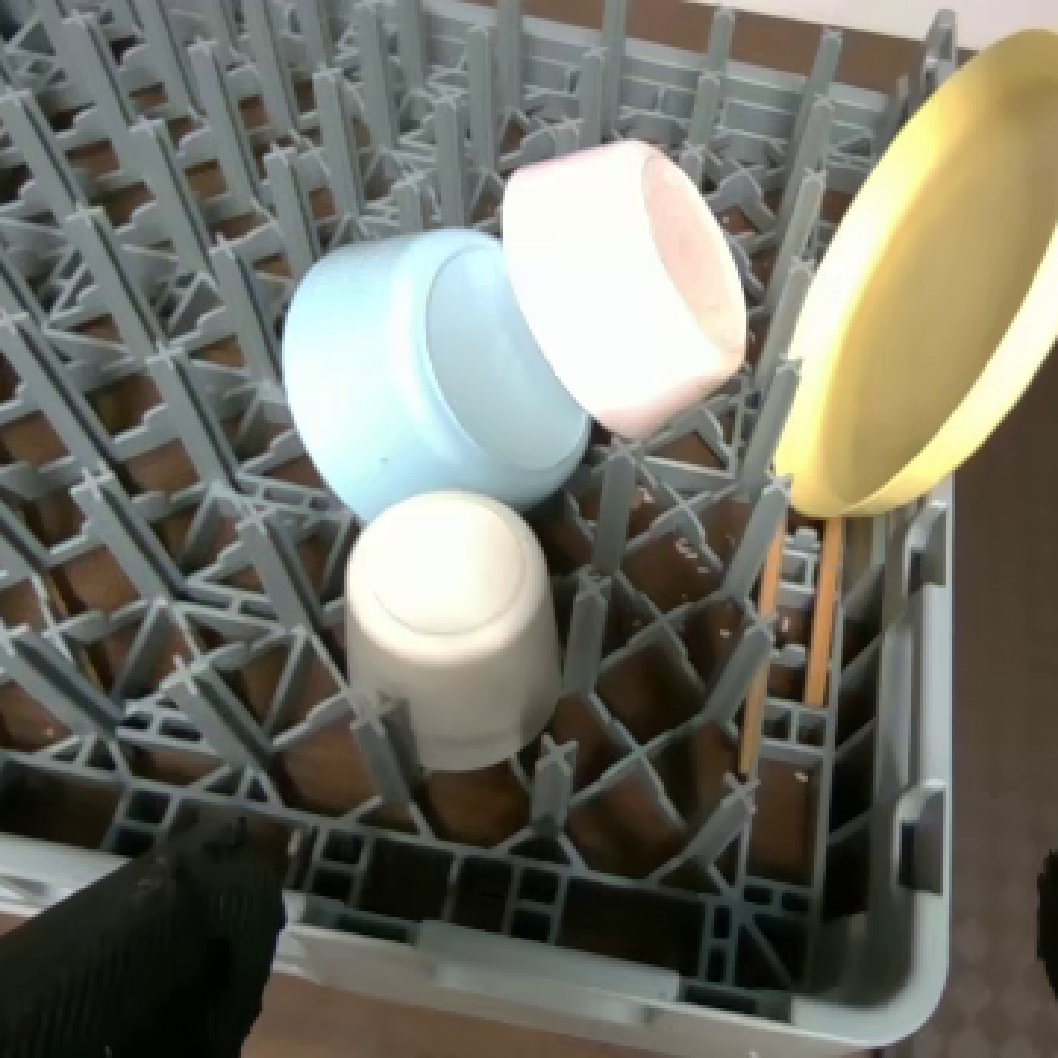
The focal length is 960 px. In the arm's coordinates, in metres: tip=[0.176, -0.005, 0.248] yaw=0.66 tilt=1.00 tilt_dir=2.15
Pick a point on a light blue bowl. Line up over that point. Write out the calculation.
Light blue bowl: at (430, 401)
Spot straight below the gripper: (559, 1012)
Gap right in the picture: about -0.052 m
Gap up in the picture: about 0.169 m
Picture right, in the arm's axes = (cos(yaw), sin(yaw)) = (cos(0.66), sin(0.66)) = (0.790, 0.613)
Picture up, in the arm's axes = (-sin(yaw), cos(yaw)) = (-0.613, 0.790)
Move = gap right * picture right + gap up * picture up = -0.052 * (0.790, 0.613) + 0.169 * (-0.613, 0.790) = (-0.145, 0.102) m
Target = tip + move = (0.176, -0.005) + (-0.145, 0.102) = (0.031, 0.097) m
Length of the move = sqrt((-0.145)^2 + 0.102^2) = 0.177 m
Lined up before moving (within 0.02 m)? 0.177 >= 0.02, so no
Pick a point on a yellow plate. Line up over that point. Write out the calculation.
Yellow plate: at (959, 254)
Spot straight below the gripper: (559, 1012)
Gap right in the picture: about 0.137 m
Gap up in the picture: about 0.262 m
Picture right, in the arm's axes = (cos(yaw), sin(yaw)) = (cos(0.66), sin(0.66)) = (0.790, 0.613)
Picture up, in the arm's axes = (-sin(yaw), cos(yaw)) = (-0.613, 0.790)
Move = gap right * picture right + gap up * picture up = 0.137 * (0.790, 0.613) + 0.262 * (-0.613, 0.790) = (-0.052, 0.291) m
Target = tip + move = (0.176, -0.005) + (-0.052, 0.291) = (0.124, 0.286) m
Length of the move = sqrt((-0.052)^2 + 0.291^2) = 0.296 m
Lined up before moving (within 0.02 m)? 0.296 >= 0.02, so no
